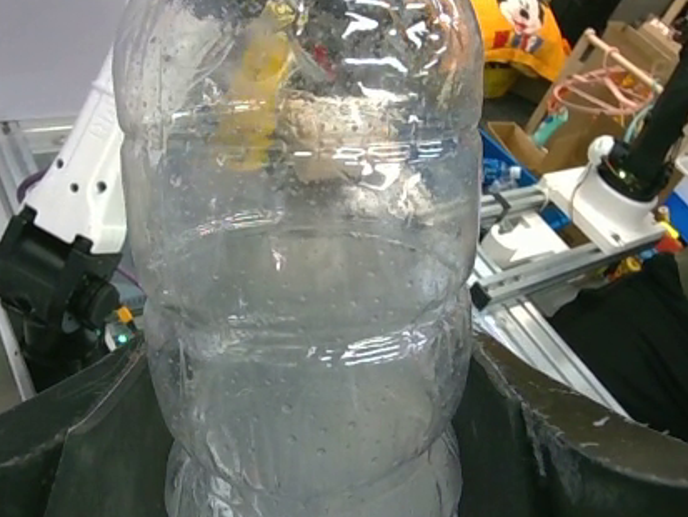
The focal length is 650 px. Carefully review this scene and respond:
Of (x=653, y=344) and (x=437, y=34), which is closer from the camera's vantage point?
(x=437, y=34)

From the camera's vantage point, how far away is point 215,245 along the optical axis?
8.8 cm

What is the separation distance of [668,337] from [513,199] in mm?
307

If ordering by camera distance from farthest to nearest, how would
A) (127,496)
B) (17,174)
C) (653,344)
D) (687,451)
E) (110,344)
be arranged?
1. (653,344)
2. (17,174)
3. (110,344)
4. (127,496)
5. (687,451)

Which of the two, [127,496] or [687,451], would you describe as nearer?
[687,451]

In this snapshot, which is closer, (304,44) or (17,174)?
(304,44)

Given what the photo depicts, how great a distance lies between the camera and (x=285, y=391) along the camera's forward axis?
91 mm

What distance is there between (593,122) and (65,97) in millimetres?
2115

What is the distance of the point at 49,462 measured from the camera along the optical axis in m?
0.075

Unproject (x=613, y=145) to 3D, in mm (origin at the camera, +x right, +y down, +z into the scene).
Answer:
(391, -164, 959)

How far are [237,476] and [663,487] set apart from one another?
0.058 m

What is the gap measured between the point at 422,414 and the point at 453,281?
2.0cm

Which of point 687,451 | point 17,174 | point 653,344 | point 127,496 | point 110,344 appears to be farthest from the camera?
point 653,344

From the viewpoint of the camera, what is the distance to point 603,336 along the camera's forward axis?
3.336 ft

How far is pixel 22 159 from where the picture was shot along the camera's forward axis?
698mm

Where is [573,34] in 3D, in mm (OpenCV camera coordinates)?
(1283, -1256, 3665)

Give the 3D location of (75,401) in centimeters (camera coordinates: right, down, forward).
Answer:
(-3.9, 2.1, 9.2)

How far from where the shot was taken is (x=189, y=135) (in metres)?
0.086

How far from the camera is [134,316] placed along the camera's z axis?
617 millimetres

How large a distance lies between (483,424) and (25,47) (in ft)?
2.357

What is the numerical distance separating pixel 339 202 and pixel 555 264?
0.859m

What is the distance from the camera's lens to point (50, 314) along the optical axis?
1.483ft

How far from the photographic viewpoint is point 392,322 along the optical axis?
0.093 m
